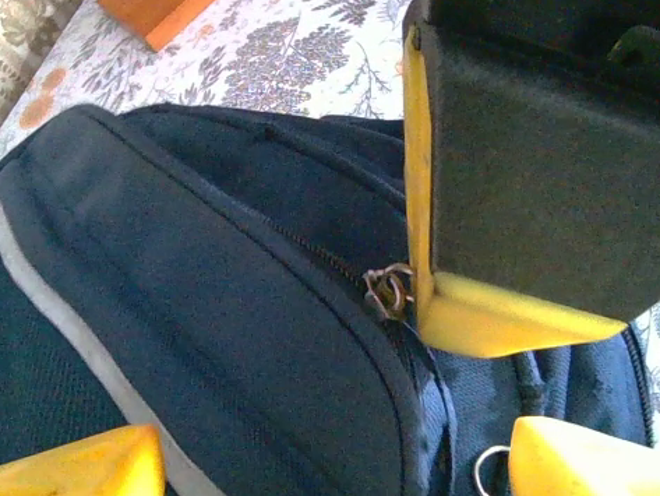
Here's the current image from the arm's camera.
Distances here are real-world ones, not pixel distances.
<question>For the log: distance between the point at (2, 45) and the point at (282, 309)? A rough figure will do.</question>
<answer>57 centimetres.</answer>
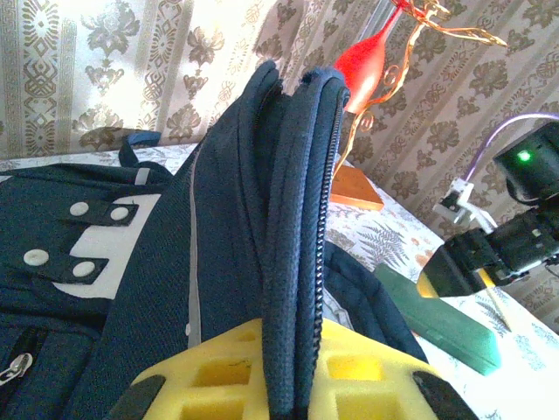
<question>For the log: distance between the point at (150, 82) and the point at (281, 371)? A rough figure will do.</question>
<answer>50 centimetres.</answer>
